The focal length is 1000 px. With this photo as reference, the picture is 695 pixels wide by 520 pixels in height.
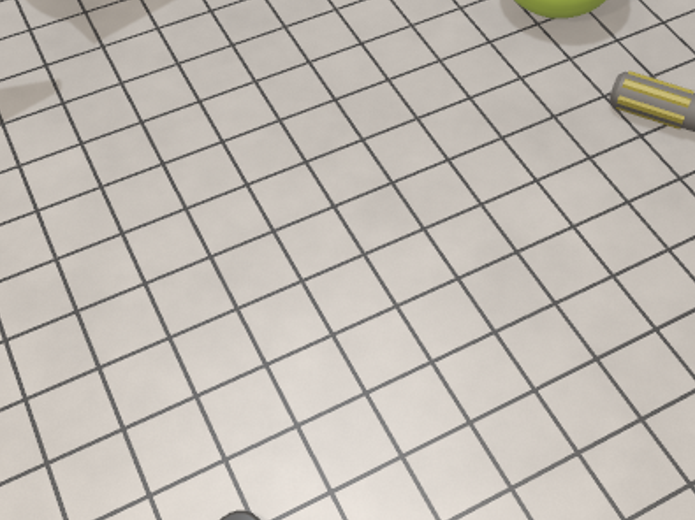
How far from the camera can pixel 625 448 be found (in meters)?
0.431

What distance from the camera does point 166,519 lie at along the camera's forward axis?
41.9 cm

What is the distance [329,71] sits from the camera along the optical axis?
0.565m

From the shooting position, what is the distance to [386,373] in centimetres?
45.5

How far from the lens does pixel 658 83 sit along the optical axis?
52.7 centimetres

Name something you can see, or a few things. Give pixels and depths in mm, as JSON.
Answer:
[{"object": "screwdriver", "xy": [678, 108], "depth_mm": 520}]

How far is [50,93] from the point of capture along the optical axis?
560mm

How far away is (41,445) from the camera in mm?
440

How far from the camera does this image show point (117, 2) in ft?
1.978
